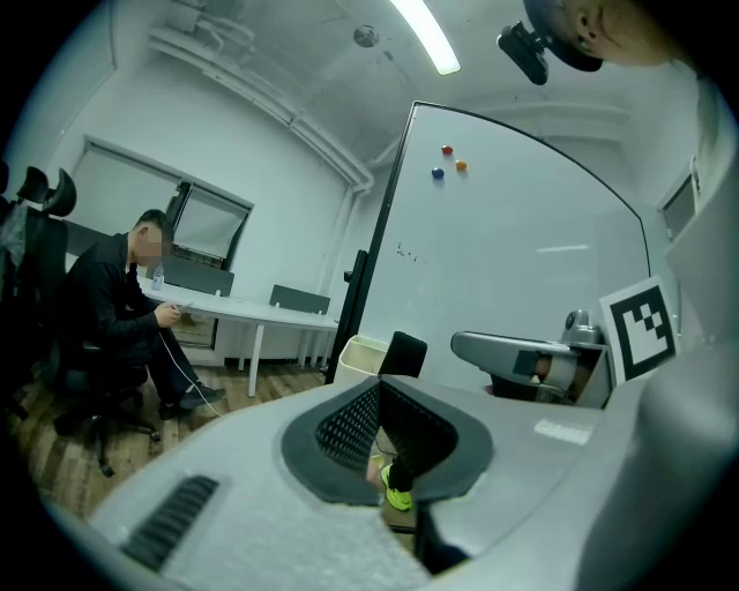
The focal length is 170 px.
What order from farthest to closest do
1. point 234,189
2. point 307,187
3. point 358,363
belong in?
point 307,187 → point 234,189 → point 358,363

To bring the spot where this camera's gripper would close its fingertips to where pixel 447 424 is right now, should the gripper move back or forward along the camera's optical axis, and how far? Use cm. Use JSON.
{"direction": "back", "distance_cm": 5.2}

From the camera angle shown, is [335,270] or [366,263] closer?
[366,263]

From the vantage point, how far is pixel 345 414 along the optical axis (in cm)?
7.0

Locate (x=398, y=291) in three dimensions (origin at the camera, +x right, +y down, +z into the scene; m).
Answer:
(0.050, -0.006, 0.334)

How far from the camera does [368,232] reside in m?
2.338

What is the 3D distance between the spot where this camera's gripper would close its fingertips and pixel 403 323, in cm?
22.3

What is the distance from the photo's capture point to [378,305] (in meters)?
0.337

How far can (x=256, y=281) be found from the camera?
5.770ft

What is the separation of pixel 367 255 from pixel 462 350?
0.849 feet

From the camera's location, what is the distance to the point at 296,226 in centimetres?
199.9

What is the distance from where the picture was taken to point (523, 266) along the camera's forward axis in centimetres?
29.9

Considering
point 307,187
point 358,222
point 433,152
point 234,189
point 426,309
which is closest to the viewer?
point 426,309

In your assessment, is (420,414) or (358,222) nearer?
(420,414)

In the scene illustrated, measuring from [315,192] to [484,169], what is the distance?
7.552ft

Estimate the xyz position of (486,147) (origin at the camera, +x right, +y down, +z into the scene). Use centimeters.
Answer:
(30.8, -40.0, 33.8)

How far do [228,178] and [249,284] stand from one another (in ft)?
3.853

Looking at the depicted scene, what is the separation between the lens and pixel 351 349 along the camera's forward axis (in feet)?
0.923

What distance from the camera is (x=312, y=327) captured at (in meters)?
1.589

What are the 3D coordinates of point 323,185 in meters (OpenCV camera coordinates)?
(-0.683, -1.521, 2.152)

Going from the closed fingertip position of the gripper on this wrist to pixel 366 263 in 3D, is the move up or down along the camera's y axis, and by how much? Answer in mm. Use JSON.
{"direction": "up", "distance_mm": 115}

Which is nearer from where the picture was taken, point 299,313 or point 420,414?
point 420,414

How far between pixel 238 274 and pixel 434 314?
2.032 meters

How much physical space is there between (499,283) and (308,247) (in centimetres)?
224.8

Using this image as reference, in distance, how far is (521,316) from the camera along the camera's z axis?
29.0cm

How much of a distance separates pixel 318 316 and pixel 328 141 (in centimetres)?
217.7

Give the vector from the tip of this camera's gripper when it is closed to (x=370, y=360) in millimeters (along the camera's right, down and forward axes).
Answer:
(-13, 61, 180)
